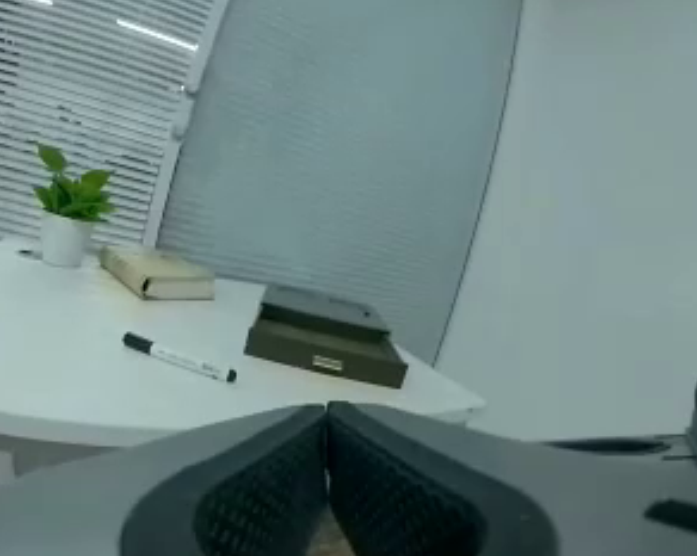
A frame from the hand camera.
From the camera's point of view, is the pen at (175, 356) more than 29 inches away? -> No
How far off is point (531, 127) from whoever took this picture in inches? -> 50.6 inches
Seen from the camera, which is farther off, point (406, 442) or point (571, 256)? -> Point (571, 256)
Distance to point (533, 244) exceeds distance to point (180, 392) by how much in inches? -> 35.1 inches
